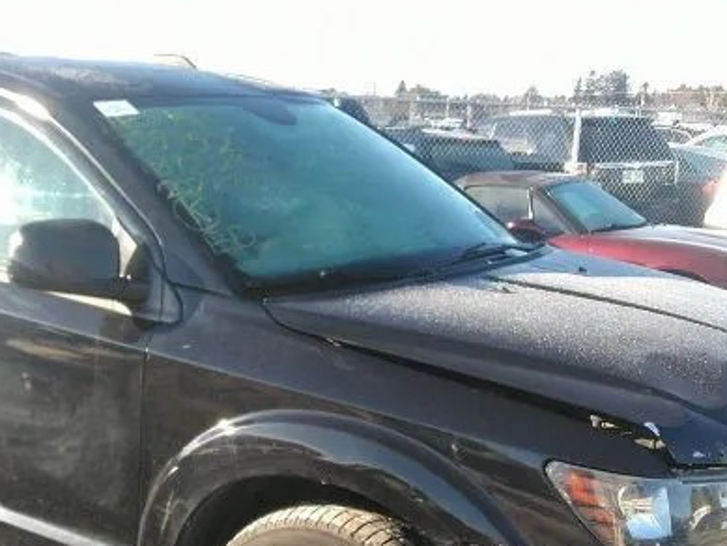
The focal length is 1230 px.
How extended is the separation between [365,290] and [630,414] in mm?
896

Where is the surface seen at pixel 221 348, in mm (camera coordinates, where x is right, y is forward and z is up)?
(-373, 3199, -198)

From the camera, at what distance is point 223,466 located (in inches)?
123

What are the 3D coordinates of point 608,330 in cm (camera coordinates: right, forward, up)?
(64, 330, -15)

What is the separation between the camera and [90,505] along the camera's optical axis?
3.41m

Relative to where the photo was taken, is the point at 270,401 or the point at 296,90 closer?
the point at 270,401

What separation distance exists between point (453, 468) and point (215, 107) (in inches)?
68.0

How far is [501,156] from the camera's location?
1401 cm

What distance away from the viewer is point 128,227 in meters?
3.40

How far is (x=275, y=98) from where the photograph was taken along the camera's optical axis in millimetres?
4483

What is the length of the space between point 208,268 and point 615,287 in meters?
1.31

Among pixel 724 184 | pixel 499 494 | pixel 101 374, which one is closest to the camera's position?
pixel 499 494

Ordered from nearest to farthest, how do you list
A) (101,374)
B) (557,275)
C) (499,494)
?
(499,494), (101,374), (557,275)

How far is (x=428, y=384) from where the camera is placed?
298 centimetres

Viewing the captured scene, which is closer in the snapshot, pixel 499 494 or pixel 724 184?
pixel 499 494

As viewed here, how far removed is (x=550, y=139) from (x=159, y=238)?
1368 centimetres

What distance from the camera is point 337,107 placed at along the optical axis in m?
4.88

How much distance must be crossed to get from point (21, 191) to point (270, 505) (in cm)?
124

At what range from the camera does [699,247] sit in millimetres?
8765

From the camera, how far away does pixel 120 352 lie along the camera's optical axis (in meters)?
3.33

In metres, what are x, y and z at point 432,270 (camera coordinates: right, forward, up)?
(0.21, 3.79, 0.01)

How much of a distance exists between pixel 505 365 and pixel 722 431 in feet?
1.70
